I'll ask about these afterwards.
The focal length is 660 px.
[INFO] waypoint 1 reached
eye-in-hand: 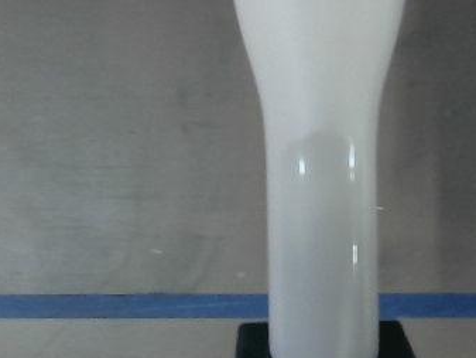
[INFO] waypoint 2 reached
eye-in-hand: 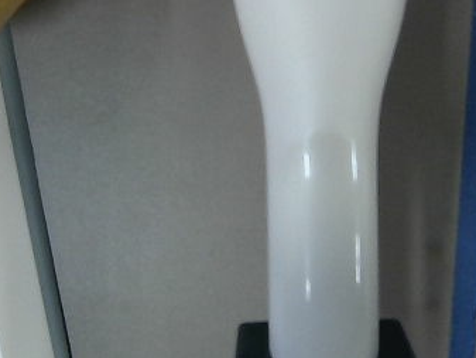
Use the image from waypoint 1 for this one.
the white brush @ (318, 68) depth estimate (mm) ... 122
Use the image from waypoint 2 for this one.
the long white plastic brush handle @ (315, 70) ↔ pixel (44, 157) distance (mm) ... 117
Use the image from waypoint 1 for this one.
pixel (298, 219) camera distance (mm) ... 130
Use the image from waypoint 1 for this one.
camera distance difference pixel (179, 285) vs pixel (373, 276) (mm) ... 115
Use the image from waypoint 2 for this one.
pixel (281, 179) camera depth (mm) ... 132
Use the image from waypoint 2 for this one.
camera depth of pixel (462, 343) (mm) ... 217
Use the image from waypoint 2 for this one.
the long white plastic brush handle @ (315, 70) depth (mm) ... 122
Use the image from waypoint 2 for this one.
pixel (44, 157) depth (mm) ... 211
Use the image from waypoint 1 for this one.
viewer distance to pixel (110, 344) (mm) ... 260
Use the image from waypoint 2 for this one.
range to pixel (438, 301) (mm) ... 213
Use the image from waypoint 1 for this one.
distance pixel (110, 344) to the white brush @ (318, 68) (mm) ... 174
